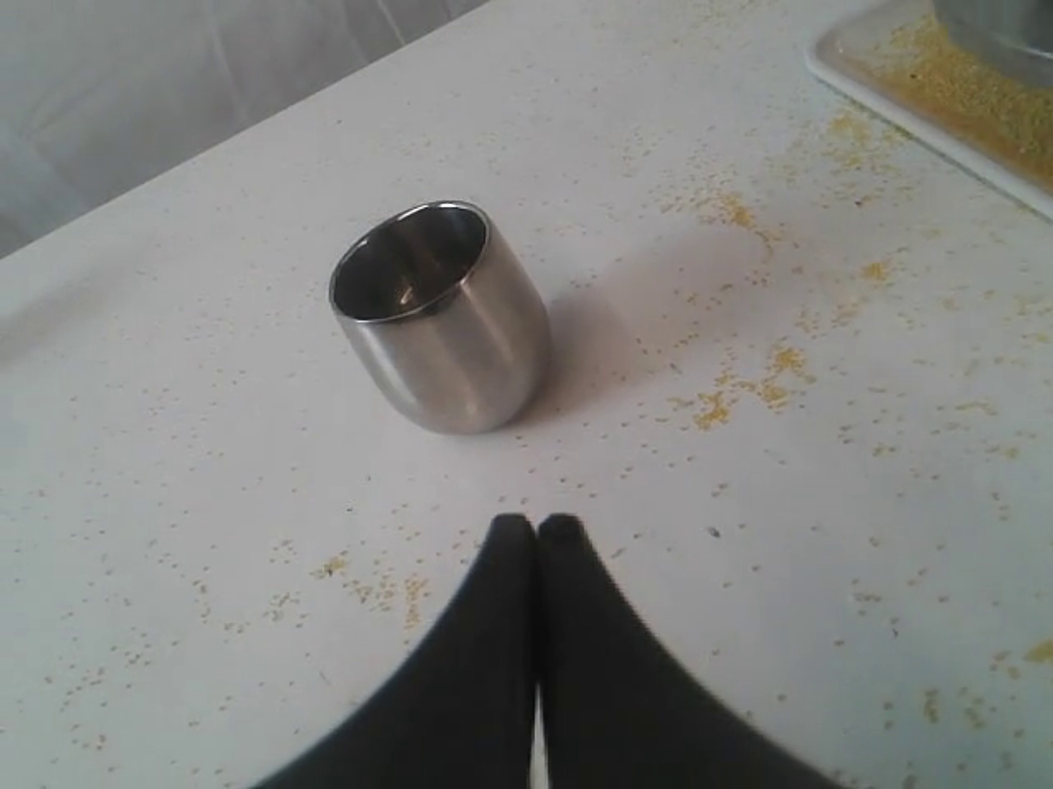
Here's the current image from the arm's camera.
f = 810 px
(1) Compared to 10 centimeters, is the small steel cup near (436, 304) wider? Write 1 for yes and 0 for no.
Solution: 0
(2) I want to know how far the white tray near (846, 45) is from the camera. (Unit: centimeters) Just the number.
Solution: 43.2
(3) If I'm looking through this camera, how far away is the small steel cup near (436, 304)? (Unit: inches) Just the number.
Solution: 10.9
